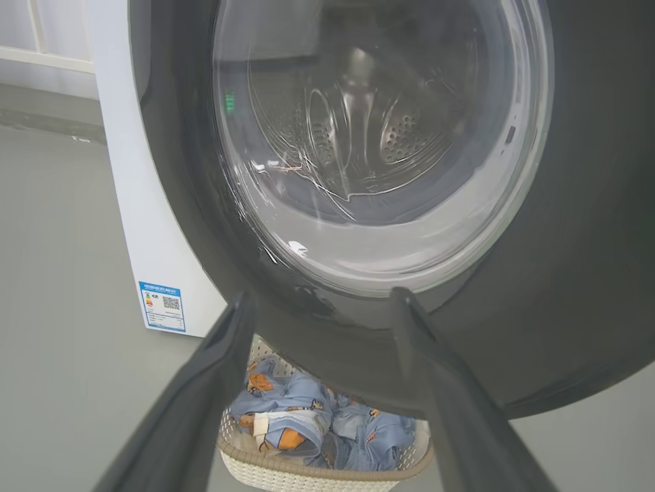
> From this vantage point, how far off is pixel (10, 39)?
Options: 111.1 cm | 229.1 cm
111.1 cm
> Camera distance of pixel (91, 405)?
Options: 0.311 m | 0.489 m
0.489 m
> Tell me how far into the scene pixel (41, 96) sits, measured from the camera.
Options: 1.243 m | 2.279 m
1.243 m
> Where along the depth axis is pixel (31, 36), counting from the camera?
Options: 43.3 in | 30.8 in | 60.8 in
43.3 in
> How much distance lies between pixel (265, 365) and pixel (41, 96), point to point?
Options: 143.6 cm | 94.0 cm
143.6 cm
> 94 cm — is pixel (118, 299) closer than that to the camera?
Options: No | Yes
Yes
